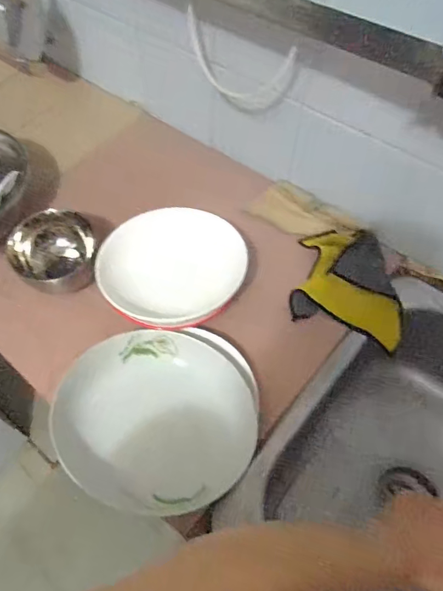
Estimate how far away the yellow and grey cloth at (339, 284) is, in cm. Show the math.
Edge pixels: (367, 231), (367, 336)
Physical span ~ 13.7 cm
Apparent span = 336 - 231 = 105 px
Focal length ~ 440 px
Distance from the camera = focal length * physical span / apparent span = 440 * 13.7 / 105 = 57.4 cm
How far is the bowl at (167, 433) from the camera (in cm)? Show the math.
Edge pixels: (48, 422), (259, 422)
Physical span ~ 21.6 cm
Apparent span = 259 - 48 = 211 px
Distance from the camera = focal length * physical span / apparent span = 440 * 21.6 / 211 = 45.0 cm
